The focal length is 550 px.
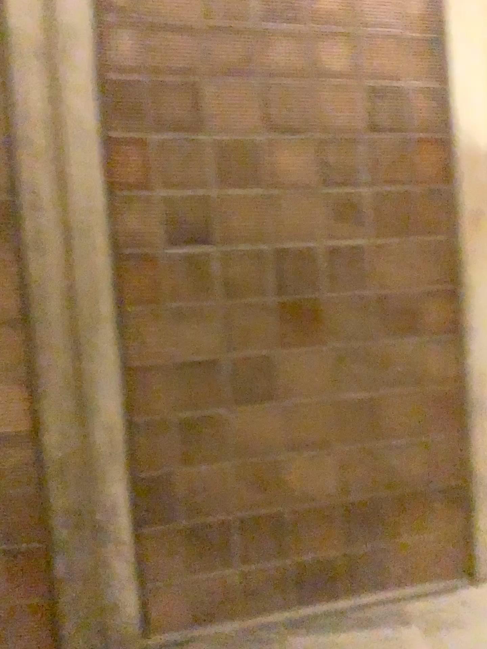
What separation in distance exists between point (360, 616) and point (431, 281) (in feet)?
5.51

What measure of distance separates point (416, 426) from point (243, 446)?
2.97 feet

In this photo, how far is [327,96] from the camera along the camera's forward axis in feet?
8.61

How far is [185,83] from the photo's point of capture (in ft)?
8.09

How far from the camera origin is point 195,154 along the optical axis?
8.16 feet

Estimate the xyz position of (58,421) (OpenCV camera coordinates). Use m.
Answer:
(-0.81, 0.43, 2.37)

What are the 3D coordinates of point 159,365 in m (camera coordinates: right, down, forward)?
(-0.38, 0.19, 2.48)

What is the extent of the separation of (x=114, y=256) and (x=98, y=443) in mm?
830

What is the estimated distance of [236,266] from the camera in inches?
100

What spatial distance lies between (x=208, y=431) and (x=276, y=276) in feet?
2.61

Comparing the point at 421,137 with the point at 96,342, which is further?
the point at 421,137

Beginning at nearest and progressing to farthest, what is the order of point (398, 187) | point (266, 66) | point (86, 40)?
1. point (86, 40)
2. point (266, 66)
3. point (398, 187)

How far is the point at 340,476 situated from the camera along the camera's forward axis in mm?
2705

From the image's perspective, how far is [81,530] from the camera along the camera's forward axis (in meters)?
2.41

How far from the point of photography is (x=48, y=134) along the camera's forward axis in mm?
2328

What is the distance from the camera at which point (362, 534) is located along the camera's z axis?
2.74m

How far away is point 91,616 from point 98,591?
120 millimetres

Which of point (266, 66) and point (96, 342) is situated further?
point (266, 66)

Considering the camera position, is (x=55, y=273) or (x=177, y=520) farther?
(x=177, y=520)

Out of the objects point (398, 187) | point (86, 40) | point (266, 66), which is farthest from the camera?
point (398, 187)

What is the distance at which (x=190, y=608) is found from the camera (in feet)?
8.34

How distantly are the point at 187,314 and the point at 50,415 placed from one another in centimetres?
74

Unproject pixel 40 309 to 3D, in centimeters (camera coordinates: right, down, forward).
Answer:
(-87, -6, 234)
